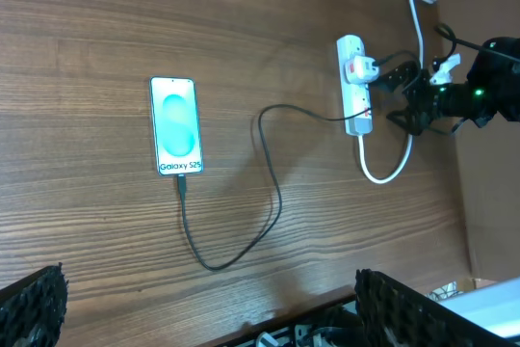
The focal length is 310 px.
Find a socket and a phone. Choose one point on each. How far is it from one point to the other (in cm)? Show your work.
Socket: pixel (350, 47), depth ≈ 63.6 cm
Phone: pixel (172, 91), depth ≈ 46.8 cm
Gap across the image ≈ 36.5 cm
Depth gap = 63.6 - 46.8 = 16.8 cm
Distance = √(gap across the image² + depth gap²) = √(36.5² + 16.8²) = 40.2 cm
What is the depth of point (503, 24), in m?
0.741
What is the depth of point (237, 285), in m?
0.497
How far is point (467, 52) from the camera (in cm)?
80.6
